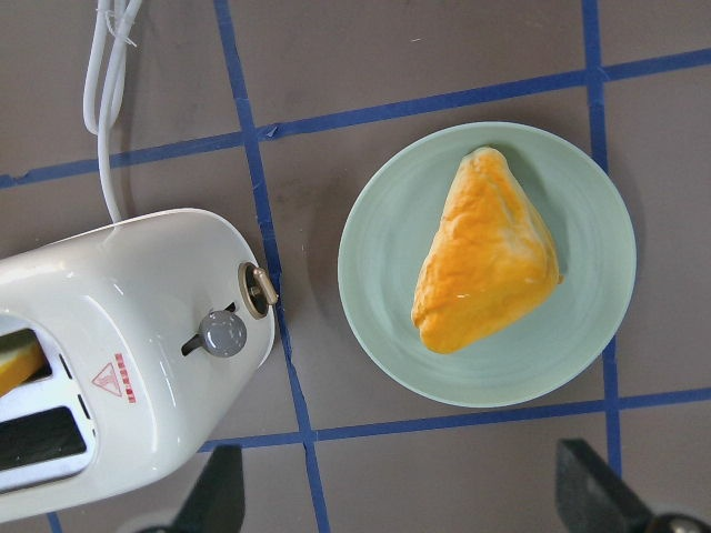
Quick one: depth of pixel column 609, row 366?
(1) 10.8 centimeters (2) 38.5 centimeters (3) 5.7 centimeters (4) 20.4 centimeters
2
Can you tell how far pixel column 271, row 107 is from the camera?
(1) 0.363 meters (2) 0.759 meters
1
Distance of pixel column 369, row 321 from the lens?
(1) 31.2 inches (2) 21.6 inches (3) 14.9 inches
3
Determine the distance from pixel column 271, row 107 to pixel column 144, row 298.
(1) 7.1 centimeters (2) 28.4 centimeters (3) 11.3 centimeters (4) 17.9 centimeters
4
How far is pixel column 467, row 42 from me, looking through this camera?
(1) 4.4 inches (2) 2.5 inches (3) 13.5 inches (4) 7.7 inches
3
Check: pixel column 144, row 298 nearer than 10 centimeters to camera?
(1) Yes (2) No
2
